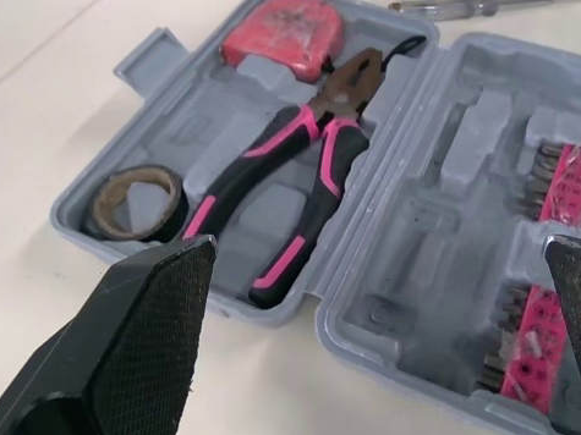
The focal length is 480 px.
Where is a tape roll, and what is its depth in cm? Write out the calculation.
Location: (111, 193)
Opposite edges: (91, 203), (187, 203)
Apparent size = 187 − 91 = 96 px
True size ≈ 4.5 cm
Depth = focal length × true size / apparent size = 480 × 4.5 / 96 = 22.5 cm
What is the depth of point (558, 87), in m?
0.260
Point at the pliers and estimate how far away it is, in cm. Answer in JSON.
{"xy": [329, 117], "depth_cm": 24.6}
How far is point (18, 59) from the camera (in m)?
0.299
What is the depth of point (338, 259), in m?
0.195
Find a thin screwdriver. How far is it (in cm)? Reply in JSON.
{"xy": [454, 7], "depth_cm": 31.2}
